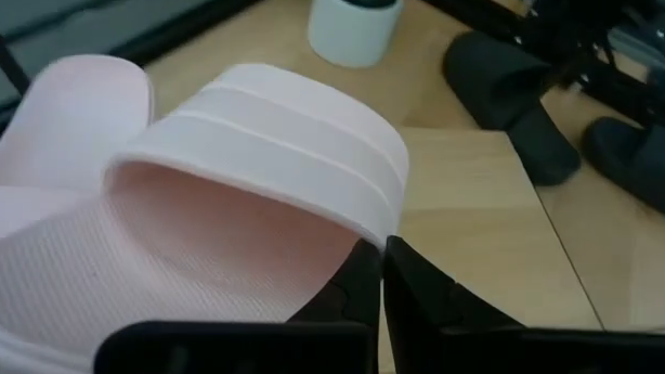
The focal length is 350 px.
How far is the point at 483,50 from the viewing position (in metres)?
0.43

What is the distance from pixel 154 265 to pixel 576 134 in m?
0.53

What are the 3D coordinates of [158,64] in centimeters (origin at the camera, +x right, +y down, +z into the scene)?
(-17.9, -12.6, 36.4)

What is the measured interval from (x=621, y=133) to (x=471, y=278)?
0.34 m

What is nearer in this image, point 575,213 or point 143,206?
point 143,206

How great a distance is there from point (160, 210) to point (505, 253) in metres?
0.25

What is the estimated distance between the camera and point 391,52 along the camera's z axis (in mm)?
472

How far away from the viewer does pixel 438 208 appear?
287mm

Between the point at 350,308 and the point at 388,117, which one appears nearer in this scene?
the point at 350,308

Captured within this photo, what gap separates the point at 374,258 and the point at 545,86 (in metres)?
0.44

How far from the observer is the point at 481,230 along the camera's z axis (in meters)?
0.29

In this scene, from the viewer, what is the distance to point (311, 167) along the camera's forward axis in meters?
0.12

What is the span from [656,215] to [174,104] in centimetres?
56.3

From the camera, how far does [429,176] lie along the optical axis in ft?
0.99

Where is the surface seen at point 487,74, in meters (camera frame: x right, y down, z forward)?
(0.182, -0.132, 0.409)

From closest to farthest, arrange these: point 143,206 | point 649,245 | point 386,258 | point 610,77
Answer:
point 386,258 → point 143,206 → point 649,245 → point 610,77

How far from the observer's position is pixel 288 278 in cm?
14.1

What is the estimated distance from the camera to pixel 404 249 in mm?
93

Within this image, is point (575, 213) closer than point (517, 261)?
No

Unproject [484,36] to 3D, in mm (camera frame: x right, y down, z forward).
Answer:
(198, -195, 453)

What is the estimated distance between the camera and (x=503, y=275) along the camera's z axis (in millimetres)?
269

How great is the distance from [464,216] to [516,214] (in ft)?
0.18

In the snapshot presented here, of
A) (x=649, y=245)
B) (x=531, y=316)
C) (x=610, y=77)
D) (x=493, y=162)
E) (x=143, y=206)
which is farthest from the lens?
(x=610, y=77)
